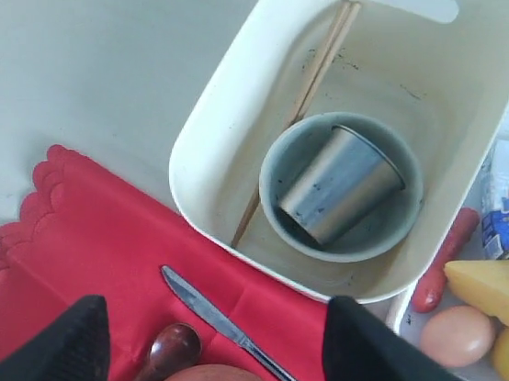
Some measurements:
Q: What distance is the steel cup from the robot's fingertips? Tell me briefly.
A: Estimated at 0.250 meters.
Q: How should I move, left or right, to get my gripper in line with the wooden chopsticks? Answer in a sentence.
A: The answer is right.
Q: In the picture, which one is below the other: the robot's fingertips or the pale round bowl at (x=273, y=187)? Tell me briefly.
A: The robot's fingertips appear below the pale round bowl at (x=273, y=187) in the picture.
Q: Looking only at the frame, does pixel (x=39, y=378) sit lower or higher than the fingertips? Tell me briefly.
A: In the frame, pixel (x=39, y=378) appears lower than the fingertips.
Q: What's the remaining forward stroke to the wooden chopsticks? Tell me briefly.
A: About 0.362 meters along the axis.
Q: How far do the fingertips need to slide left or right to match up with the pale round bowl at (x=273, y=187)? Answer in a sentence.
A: It's 0.052 meters right.
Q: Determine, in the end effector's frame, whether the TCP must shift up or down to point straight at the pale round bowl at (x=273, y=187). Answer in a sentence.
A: You'd move down.
